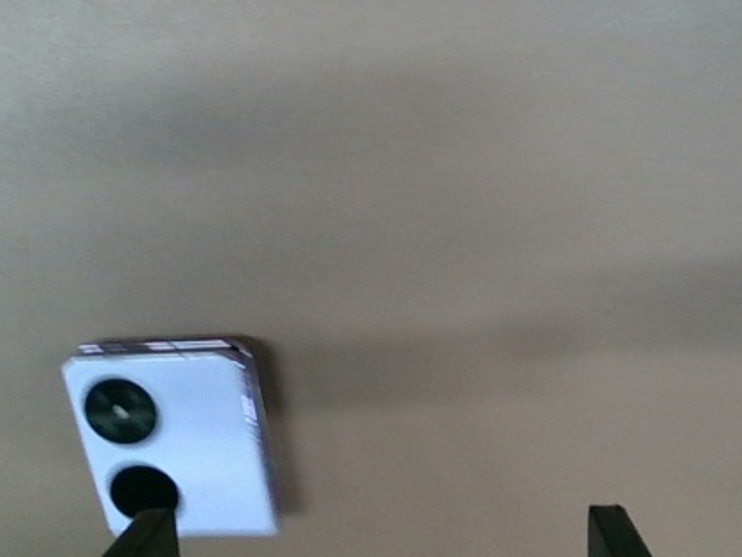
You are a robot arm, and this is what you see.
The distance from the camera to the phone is 265 mm.
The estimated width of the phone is 75 mm.
